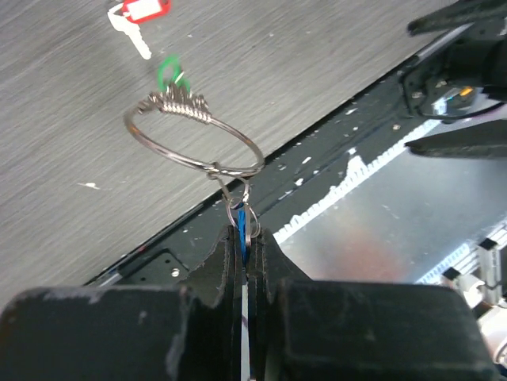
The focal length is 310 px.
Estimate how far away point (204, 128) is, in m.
0.374
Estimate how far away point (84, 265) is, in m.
0.386
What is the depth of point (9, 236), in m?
0.340
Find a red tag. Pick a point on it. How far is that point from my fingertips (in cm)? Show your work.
Where the fingertips would meet: at (247, 230), depth ~ 14.9 cm
Red tag: at (138, 11), depth ~ 29.7 cm
Forward = object depth - fingertip depth = 29.7 - 14.9 = 14.8 cm
Right of the fingertips ~ -10.9 cm
Down from the fingertips ~ -19.2 cm
Total distance = sqrt(forward**2 + right**2 + down**2) = sqrt(14.8**2 + (-10.9)**2 + (-19.2)**2) = 26.6 cm
